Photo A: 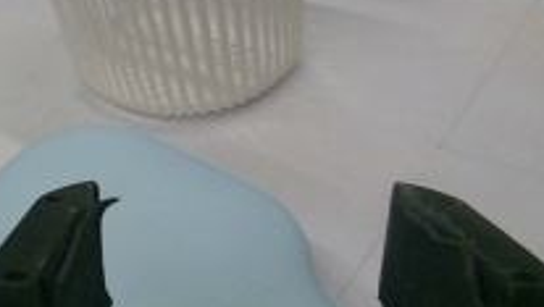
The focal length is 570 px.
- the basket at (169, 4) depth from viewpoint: 0.228 meters
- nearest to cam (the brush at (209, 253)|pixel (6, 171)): the brush at (209, 253)
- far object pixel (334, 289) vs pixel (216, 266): pixel (334, 289)
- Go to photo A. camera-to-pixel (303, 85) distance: 0.286 meters
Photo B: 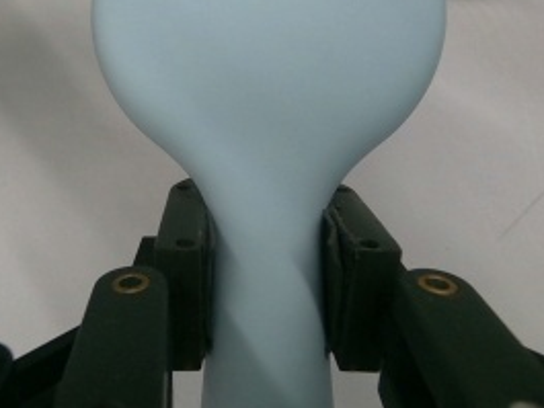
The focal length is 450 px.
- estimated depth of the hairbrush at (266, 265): 0.086 meters
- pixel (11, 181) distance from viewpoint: 0.191 meters
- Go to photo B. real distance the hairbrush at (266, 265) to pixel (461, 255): 0.124 meters
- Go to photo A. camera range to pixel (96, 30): 0.255 meters
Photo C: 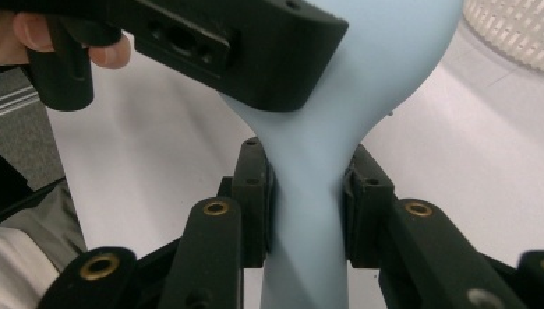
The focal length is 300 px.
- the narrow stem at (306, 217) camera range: 0.083 meters
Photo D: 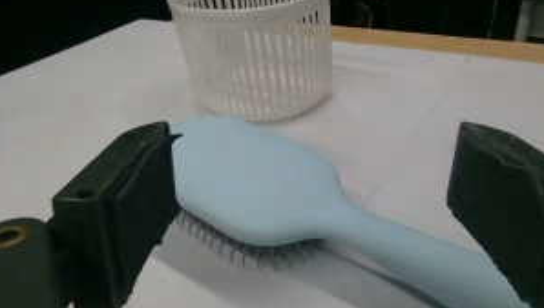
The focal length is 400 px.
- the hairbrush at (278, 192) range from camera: 0.190 meters
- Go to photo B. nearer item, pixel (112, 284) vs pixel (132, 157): pixel (112, 284)
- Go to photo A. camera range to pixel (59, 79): 0.314 meters
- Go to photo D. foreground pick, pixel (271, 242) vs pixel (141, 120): pixel (271, 242)
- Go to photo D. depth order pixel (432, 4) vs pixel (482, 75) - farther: pixel (432, 4)
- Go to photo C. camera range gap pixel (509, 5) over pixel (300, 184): 0.117 meters
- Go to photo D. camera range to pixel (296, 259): 0.203 meters
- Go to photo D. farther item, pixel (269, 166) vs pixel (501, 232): pixel (269, 166)
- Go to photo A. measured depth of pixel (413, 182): 0.231 meters
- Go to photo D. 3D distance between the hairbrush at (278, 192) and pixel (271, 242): 0.024 meters
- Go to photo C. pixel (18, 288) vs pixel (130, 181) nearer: pixel (130, 181)
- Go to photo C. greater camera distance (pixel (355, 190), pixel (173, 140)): pixel (173, 140)
